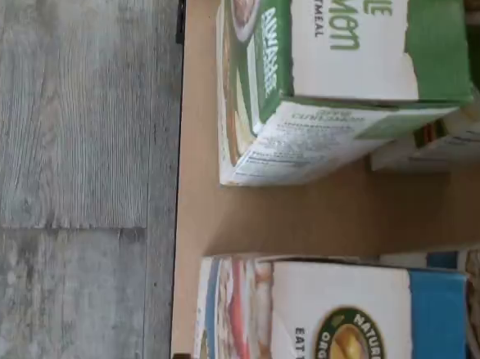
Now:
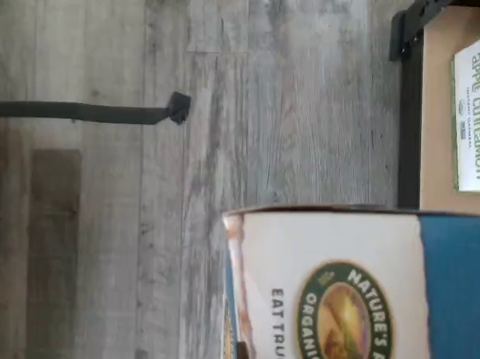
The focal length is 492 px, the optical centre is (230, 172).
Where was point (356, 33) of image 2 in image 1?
[139, 10]
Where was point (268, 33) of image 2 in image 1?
[30, 7]
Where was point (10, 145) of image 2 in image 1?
out of view
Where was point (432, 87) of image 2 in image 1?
[193, 56]
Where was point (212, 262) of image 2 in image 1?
out of view
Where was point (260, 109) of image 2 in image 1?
[15, 94]
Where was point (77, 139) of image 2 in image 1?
out of view
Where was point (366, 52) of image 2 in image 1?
[150, 33]
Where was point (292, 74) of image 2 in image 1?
[57, 55]
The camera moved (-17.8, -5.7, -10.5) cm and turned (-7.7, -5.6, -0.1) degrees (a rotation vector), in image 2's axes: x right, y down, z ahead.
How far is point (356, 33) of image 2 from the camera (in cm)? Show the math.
Match in image 1: (139, 10)
Lens distortion: small
With the camera's turn undone = (139, 10) rotated by (7.7, 5.6, 0.1) degrees = (185, -64)
Shift in x = 185 - 356 = -171 px
Pixels from centre = 185 - 230 = -45 px
Depth = (focal length * move right - pixels from centre * move ahead) / shift = (492 * (-17.8) - (-45) * (-10.5)) / (-171) = (-8757.6 - 472.5) / (-171) = -9230.1 / (-171) = 54.0 cm
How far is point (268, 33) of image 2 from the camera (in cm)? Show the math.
Match in image 1: (30, 7)
Lens distortion: small
With the camera's turn undone = (30, 7) rotated by (7.7, 5.6, 0.1) degrees = (75, -63)
Shift in x = 75 - 268 = -193 px
Pixels from centre = 75 - 230 = -155 px
Depth = (focal length * move right - pixels from centre * move ahead) / shift = (492 * (-17.8) - (-155) * (-10.5)) / (-193) = (-8757.6 - 1627.5) / (-193) = -10385.1 / (-193) = 53.8 cm
